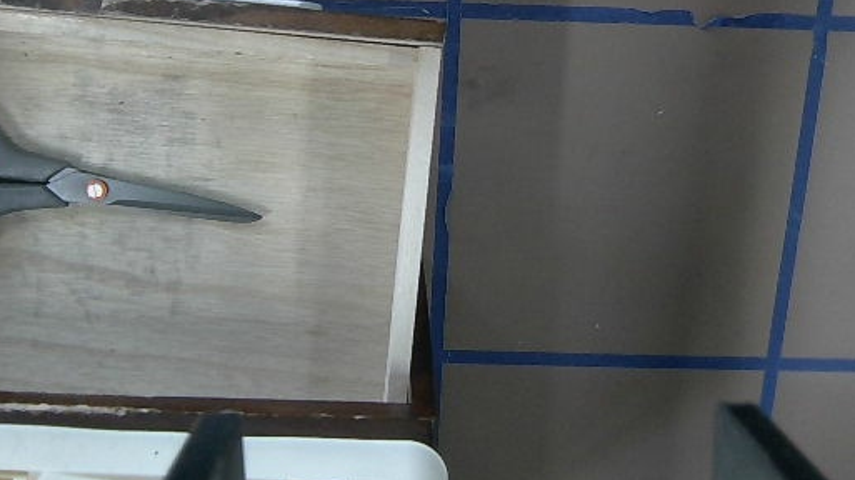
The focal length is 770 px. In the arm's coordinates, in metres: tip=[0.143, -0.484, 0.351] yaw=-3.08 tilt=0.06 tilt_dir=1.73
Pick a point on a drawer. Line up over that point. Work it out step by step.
Drawer: pixel (414, 225)
Going straight down, the gripper lands at: (431, 148)
Offset right in the image ~ -0.012 m
Offset up in the image ~ -0.014 m
Image right, in the arm's axes = (cos(yaw), sin(yaw)) = (cos(-3.08), sin(-3.08)) = (-0.998, -0.062)
Image up, in the arm's axes = (-sin(yaw), cos(yaw)) = (0.062, -0.998)
Move = offset right * image right + offset up * image up = -0.012 * (-0.998, -0.062) + (-0.014) * (0.062, -0.998) = (0.011, 0.015) m
Goal = tip + move = (0.143, -0.484) + (0.011, 0.015) = (0.154, -0.469) m
Distance to move = sqrt(0.011**2 + 0.015**2) = 0.019 m
Lined up before moving (within 0.02 m)? 0.019 < 0.02, so yes
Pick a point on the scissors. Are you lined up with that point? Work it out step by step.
Scissors: pixel (27, 190)
Going straight down, the gripper lands at: (431, 148)
Offset right in the image ~ -0.196 m
Offset up in the image ~ 0.007 m (as if seen from straight overhead; perspective puts the point's pixel below the landing spot)
Image right, in the arm's axes = (cos(yaw), sin(yaw)) = (cos(-3.08), sin(-3.08)) = (-0.998, -0.062)
Image up, in the arm's axes = (-sin(yaw), cos(yaw)) = (0.062, -0.998)
Move = offset right * image right + offset up * image up = -0.196 * (-0.998, -0.062) + 0.007 * (0.062, -0.998) = (0.196, 0.005) m
Goal = tip + move = (0.143, -0.484) + (0.196, 0.005) = (0.339, -0.479) m
Distance to move = sqrt(0.196**2 + 0.005**2) = 0.196 m
Lined up (within 0.02 m)? 0.196 >= 0.02, so no
